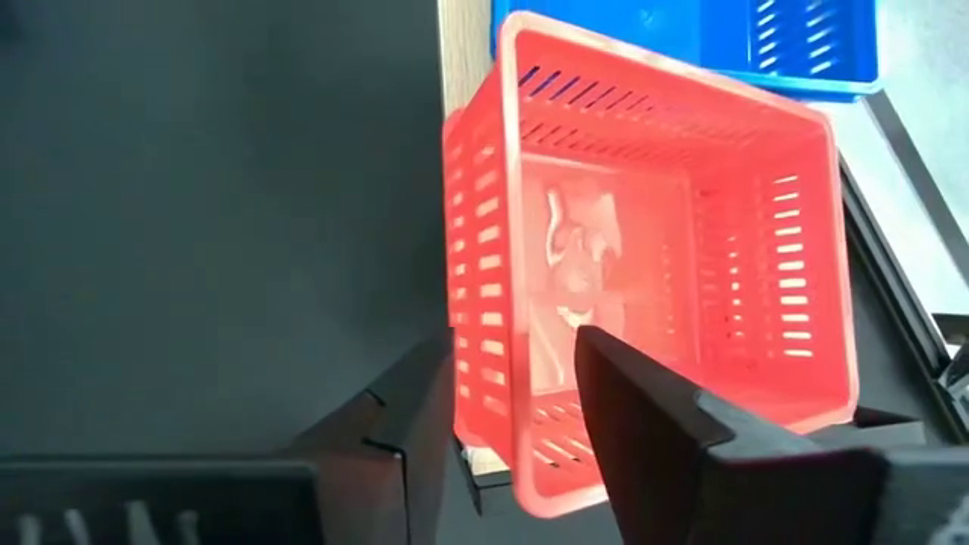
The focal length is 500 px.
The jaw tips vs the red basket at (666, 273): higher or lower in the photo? In the photo, the jaw tips appear lower than the red basket at (666, 273).
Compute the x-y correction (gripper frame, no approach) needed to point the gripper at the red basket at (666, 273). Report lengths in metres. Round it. You'd move 0.08m right and 0.03m down.
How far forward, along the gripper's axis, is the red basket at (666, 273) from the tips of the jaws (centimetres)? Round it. Still 13cm.
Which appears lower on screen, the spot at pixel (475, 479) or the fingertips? The spot at pixel (475, 479) is lower in the shot.
